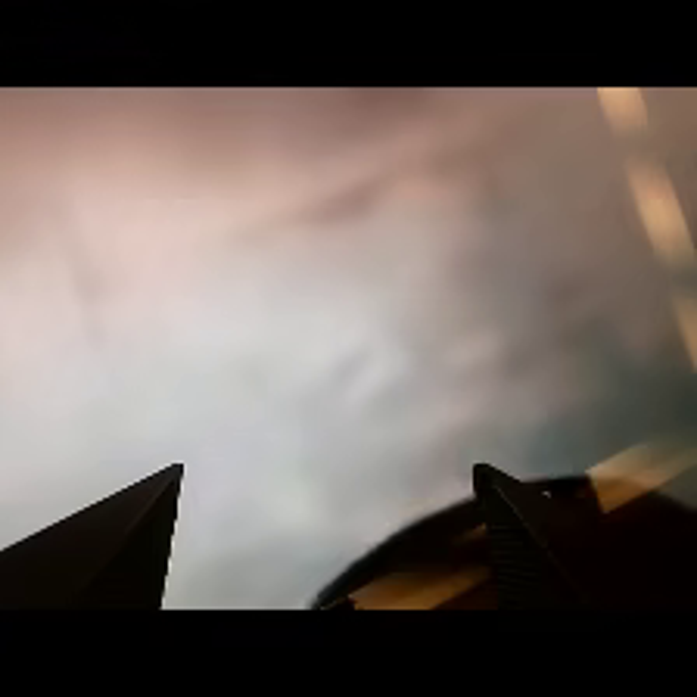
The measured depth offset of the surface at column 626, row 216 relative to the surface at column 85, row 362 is 0.068 m.
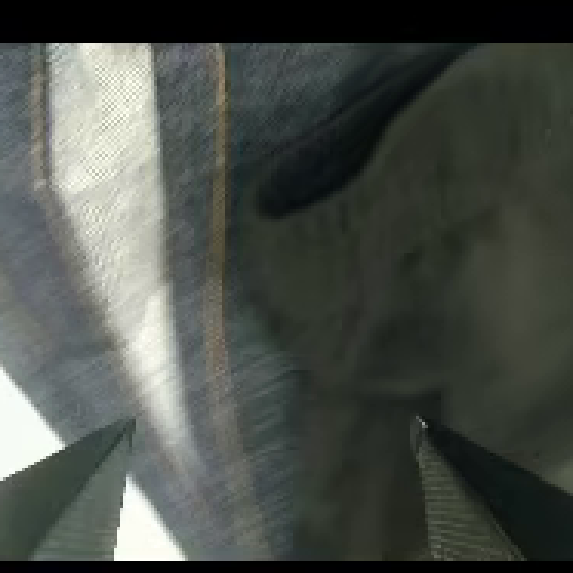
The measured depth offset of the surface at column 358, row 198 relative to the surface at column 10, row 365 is 0.036 m.
